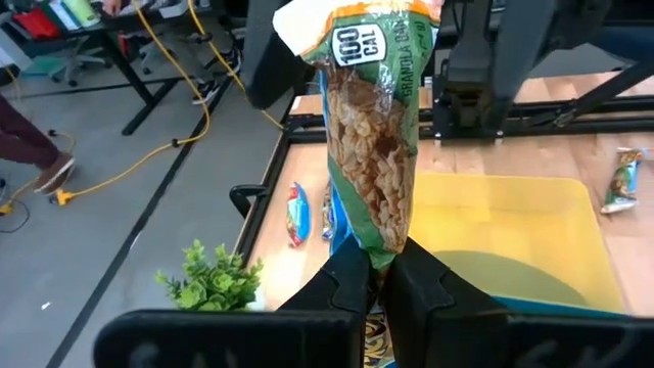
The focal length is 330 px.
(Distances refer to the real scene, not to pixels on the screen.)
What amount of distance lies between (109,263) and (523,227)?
1974 mm

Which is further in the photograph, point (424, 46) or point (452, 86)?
point (452, 86)

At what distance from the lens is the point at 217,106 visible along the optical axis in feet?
8.670

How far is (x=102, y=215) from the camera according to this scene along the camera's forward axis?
2.043 m

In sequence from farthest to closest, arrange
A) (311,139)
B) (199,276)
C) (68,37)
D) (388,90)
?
(68,37) → (311,139) → (199,276) → (388,90)

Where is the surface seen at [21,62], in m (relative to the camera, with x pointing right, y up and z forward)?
(-3.794, 1.534, 4.037)

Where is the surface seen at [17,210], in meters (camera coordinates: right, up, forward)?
(-2.167, -0.157, 2.271)

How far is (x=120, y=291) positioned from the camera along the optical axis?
1.617 m

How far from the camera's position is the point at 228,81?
288.2 centimetres

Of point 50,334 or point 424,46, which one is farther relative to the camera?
point 50,334

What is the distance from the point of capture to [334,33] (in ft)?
0.239

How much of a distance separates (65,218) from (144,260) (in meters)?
0.839

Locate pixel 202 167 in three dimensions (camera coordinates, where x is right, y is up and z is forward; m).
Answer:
(-0.828, 0.132, 2.149)

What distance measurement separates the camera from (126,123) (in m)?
2.778

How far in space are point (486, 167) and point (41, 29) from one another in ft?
9.197

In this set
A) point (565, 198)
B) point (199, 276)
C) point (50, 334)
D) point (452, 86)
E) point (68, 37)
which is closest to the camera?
point (199, 276)

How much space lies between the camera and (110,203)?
209.5 centimetres

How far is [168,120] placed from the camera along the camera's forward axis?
265.8 cm

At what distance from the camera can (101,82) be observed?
3492mm

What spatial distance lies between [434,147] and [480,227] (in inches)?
7.63

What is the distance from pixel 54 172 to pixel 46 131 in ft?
2.980

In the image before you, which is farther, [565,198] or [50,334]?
[50,334]

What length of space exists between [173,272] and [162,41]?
1.965 m
